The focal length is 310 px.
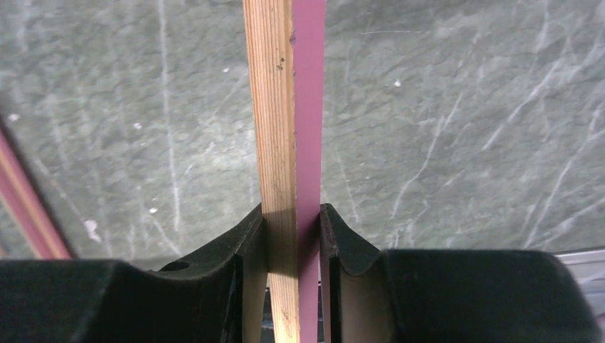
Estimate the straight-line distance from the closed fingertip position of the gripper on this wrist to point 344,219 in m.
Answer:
0.171

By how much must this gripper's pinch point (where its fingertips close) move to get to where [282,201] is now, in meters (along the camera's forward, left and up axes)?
(-0.036, 0.004, 0.007)

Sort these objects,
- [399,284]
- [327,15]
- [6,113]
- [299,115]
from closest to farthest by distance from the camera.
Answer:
[399,284] < [299,115] < [327,15] < [6,113]

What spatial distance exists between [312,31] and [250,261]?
0.230 ft

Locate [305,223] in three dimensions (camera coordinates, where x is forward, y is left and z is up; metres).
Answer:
(0.119, 0.001, -0.020)

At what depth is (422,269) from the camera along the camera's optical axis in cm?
3.3

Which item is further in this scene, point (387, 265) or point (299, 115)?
point (299, 115)

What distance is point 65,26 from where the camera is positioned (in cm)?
23.2

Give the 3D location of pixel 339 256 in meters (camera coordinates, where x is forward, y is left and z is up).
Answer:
(0.080, -0.008, -0.022)

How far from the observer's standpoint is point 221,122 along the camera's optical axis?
10.46 inches

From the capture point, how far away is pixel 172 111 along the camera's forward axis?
26.2 cm

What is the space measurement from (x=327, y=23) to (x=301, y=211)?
162 millimetres

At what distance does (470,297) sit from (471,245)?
33.6cm

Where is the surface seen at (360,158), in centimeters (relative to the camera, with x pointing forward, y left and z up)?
(27.6, -4.7, 1.1)

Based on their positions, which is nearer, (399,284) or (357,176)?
(399,284)

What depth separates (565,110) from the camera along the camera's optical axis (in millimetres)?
245

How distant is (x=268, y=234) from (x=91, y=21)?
227 mm

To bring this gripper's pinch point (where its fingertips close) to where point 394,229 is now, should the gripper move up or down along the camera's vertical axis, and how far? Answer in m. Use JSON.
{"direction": "down", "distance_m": 0.041}

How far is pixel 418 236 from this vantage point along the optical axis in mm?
319

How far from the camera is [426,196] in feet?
0.962

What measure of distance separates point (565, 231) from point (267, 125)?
34.8 centimetres

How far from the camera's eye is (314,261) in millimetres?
132

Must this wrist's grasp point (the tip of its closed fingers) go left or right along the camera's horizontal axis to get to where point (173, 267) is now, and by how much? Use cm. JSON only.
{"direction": "left", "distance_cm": 2.5}

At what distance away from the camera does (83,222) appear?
33.3cm

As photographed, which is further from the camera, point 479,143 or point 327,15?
point 479,143

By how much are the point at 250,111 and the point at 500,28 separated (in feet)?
0.644

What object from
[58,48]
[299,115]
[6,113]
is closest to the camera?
[299,115]
